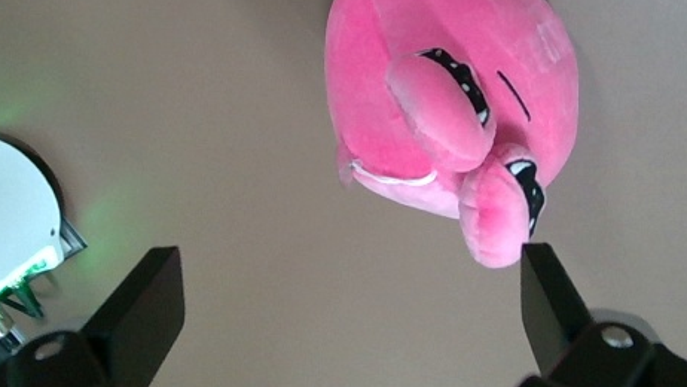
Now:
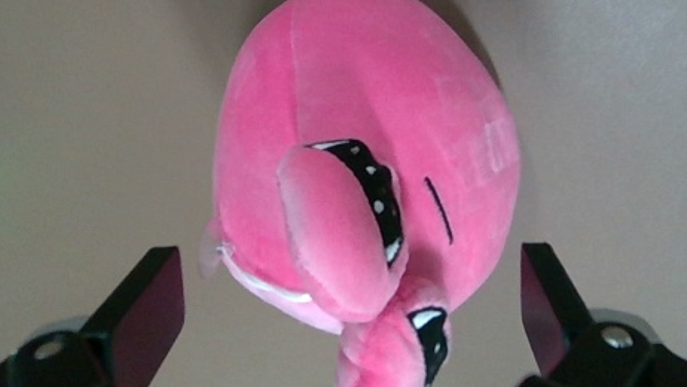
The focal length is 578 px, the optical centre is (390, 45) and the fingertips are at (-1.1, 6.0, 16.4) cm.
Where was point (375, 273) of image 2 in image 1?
[473, 127]
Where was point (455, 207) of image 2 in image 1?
[526, 91]
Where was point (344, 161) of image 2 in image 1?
[433, 59]
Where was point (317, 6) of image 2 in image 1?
out of view
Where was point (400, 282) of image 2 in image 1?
[494, 142]
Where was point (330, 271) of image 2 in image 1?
[441, 130]
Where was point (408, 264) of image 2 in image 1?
[497, 131]
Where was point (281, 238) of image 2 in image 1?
[398, 138]
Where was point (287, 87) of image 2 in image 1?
[375, 27]
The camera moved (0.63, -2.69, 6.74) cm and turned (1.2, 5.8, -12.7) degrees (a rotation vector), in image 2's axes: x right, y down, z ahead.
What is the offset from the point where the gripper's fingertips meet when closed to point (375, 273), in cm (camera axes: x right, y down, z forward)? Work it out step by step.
In image 1: (473, 127)
Lens distortion: small
Without the rotation = (473, 127) rotated by (-1.2, -5.8, 12.7) degrees = (393, 148)
Disparity in y = 148 − 273 = -125 px
Pixels from centre = 148 − 45 = 103 px
Depth = (focal length × move down − pixels from centre × move ahead) ÷ disparity = (578 × (-2.69) − 103 × 6.74) ÷ (-125) = (-1554.82 − 694.22) ÷ (-125) = -2249.04 ÷ (-125) = 18.0 cm
Right of the camera = (x − centre x) × depth ÷ focal length = (375 − 390) × 18.0 ÷ 578 = -0.5 cm
Down from the camera = (y − centre y) × depth ÷ focal length = (273 − 45) × 18.0 ÷ 578 = 7.1 cm
From the fingertips = (right, down, depth) − fingertips = (-0.5, 7.1, 18.0) − (-1.1, 6.0, 16.4) = (0.6, 1.1, 1.6) cm
Is that point where the fingertips would close? maybe
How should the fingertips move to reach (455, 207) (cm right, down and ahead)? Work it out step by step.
In image 1: (526, 91)
Lens distortion: small
Without the rotation = (526, 91) rotated by (-1.2, -5.8, 12.7) degrees = (452, 124)
Disparity in y = 124 − 207 = -83 px
Pixels from centre = 124 − 45 = 79 px
Depth = (focal length × move down − pixels from centre × move ahead) ÷ disparity = (578 × (-2.69) − 79 × 6.74) ÷ (-83) = (-1554.82 − 532.46) ÷ (-83) = -2087.28 ÷ (-83) = 25.1 cm
Right of the camera = (x − centre x) × depth ÷ focal length = (455 − 390) × 25.1 ÷ 578 = 2.8 cm
Down from the camera = (y − centre y) × depth ÷ focal length = (207 − 45) × 25.1 ÷ 578 = 7.0 cm
From the fingertips = (right, down, depth) − fingertips = (2.8, 7.0, 25.1) − (-1.1, 6.0, 16.4) = (3.9, 1.0, 8.7) cm
Is that point where the fingertips would close? no
